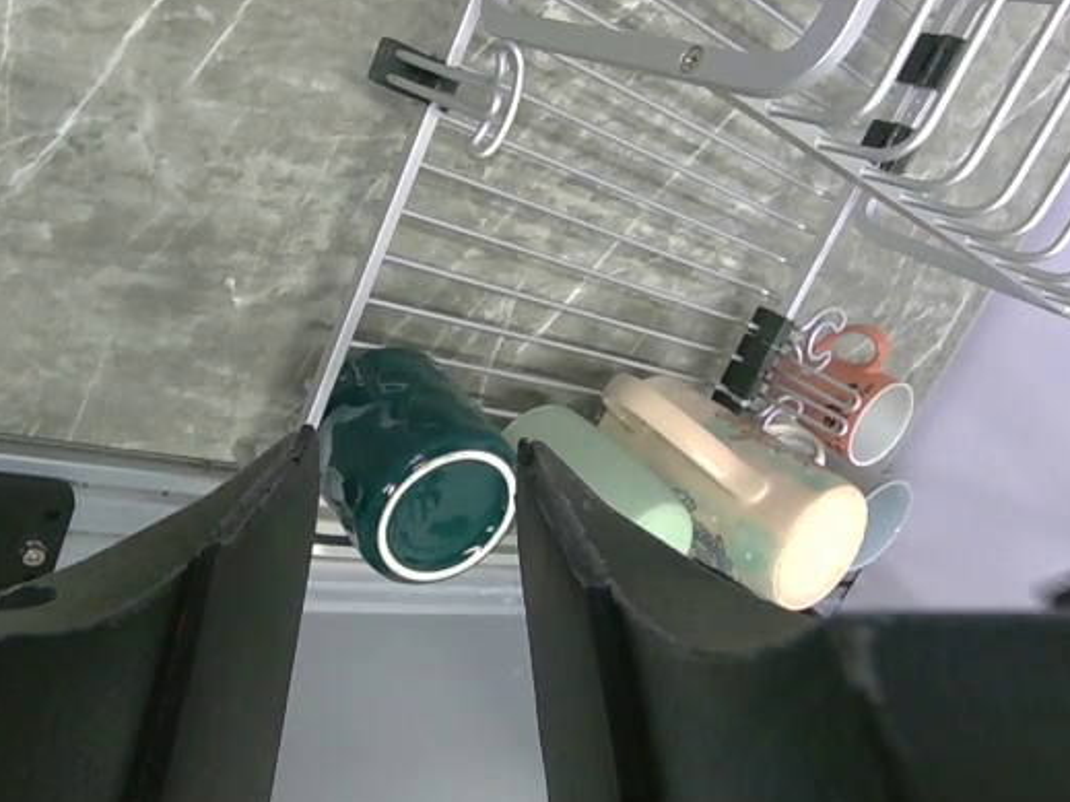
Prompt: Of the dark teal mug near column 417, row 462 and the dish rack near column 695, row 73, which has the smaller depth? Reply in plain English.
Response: From the camera's viewpoint, the closer of the dark teal mug near column 417, row 462 and the dish rack near column 695, row 73 is the dish rack.

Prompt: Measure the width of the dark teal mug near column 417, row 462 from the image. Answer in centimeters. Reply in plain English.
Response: In reality, the dark teal mug near column 417, row 462 is 10.9 centimeters wide.

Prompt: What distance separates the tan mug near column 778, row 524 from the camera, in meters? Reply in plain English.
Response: The distance between the lens and the tan mug near column 778, row 524 is 0.405 meters.

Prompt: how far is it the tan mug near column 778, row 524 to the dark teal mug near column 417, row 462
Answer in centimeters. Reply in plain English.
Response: A string stretched from the tan mug near column 778, row 524 to the dark teal mug near column 417, row 462 would measure 19.4 centimeters.

